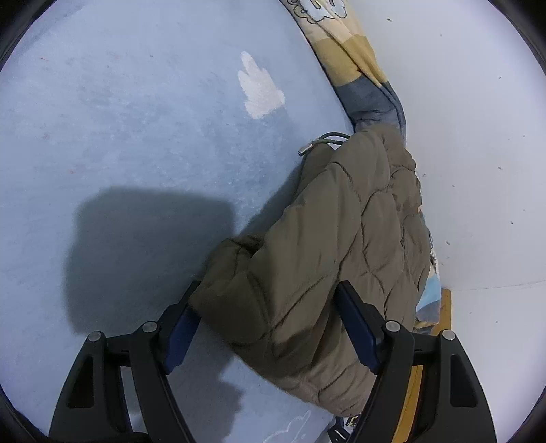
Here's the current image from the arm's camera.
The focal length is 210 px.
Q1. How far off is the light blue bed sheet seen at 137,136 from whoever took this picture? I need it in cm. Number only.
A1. 8.8

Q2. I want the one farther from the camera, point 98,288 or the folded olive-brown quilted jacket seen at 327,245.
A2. folded olive-brown quilted jacket seen at 327,245

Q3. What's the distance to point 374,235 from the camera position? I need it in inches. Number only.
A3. 6.0

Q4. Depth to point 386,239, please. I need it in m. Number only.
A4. 0.162

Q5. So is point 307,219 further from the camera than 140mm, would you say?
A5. No.

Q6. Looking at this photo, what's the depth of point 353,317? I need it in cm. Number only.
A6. 8.7

